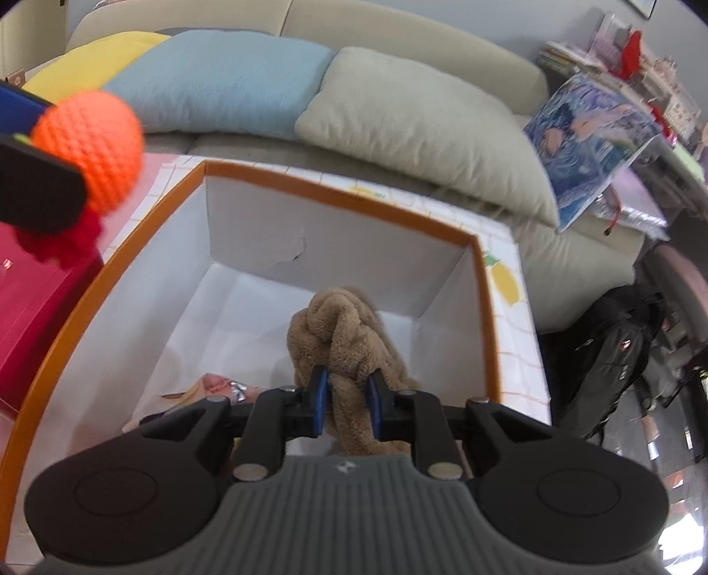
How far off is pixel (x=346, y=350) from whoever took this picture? 13.5 cm.
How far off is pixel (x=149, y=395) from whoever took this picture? 20.9 cm.
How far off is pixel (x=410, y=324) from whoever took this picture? 30.5 cm.
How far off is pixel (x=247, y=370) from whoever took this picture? 24.6 cm.
